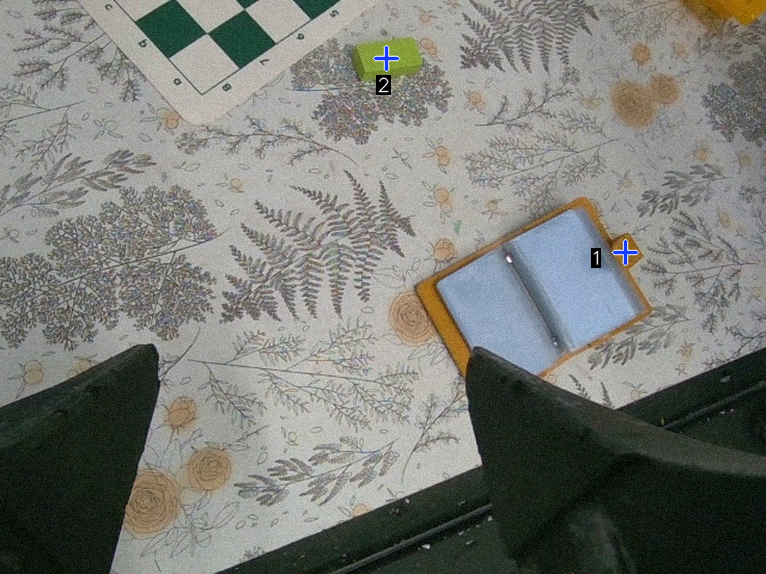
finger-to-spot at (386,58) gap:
0.32 m
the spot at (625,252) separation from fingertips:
0.33 m
